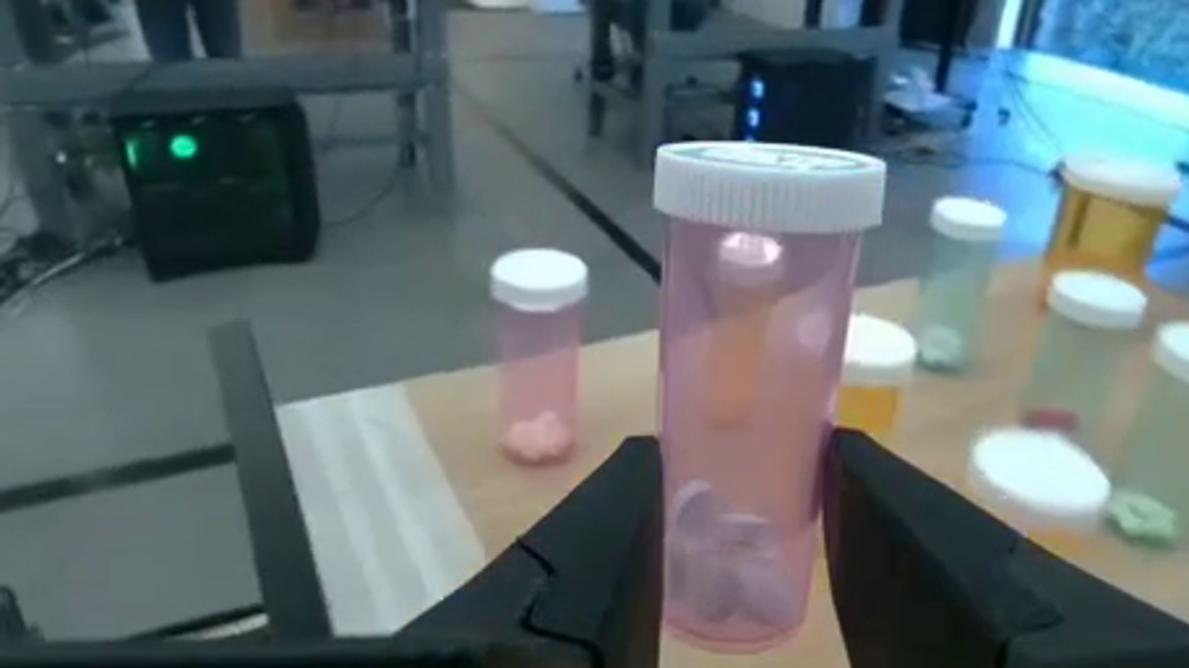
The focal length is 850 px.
What's the pink bottle near (538, 277)'s width, in centimetres? Digits only.
2.3
What is the maximum extent of the pink bottle near (538, 277), in centimetres? Digits only.
6.5
Of the two, the white cap near (747, 186) and the pink bottle near (538, 277), which one is farther back?
pink bottle
